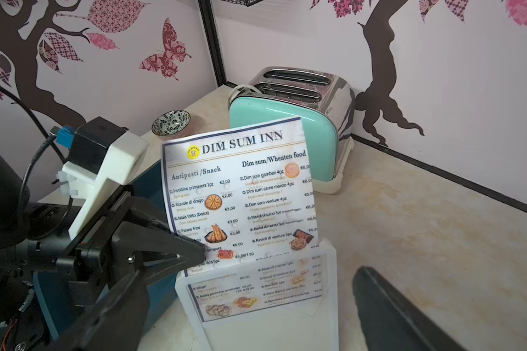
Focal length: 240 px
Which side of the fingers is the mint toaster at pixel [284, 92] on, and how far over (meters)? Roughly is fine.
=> right: 0.06 m
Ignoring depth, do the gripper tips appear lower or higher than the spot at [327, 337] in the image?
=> higher
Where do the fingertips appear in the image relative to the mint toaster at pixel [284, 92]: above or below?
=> below
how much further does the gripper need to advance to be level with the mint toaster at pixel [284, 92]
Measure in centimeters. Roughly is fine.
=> approx. 42 cm
